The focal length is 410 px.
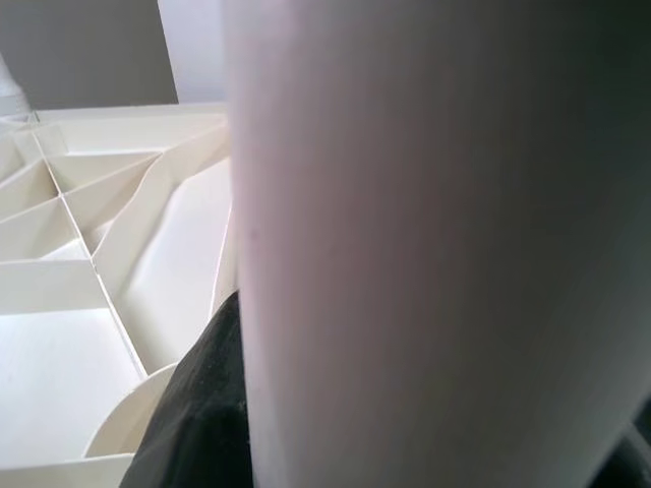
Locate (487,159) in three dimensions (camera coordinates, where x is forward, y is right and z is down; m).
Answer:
(0.049, 0.019, -0.010)

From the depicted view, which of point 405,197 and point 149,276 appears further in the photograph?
point 149,276

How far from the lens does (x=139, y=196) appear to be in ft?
0.998

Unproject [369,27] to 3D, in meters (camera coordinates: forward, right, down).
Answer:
(0.048, 0.005, -0.025)

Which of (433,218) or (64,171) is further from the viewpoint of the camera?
(64,171)

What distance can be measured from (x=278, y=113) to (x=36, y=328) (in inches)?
8.82

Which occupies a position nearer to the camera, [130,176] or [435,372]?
[435,372]

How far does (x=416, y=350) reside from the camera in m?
0.057

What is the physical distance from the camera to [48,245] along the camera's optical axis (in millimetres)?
286

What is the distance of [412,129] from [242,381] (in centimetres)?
4.7

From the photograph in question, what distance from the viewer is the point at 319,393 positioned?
0.199 feet

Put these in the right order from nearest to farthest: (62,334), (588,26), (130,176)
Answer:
(588,26)
(62,334)
(130,176)

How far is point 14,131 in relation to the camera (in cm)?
31.2

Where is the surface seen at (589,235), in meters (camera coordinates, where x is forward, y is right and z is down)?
(0.051, 0.033, 0.000)

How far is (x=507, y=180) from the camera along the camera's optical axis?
0.163 feet

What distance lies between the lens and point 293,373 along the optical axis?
0.061 metres

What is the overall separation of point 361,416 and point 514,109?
0.046 meters

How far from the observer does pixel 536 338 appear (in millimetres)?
55

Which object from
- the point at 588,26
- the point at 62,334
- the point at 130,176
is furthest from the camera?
the point at 130,176

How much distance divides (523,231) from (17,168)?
0.370 meters

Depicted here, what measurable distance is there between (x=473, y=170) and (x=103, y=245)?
24.6cm

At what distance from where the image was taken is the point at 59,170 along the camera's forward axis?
0.327 m

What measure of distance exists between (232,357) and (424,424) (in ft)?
0.108
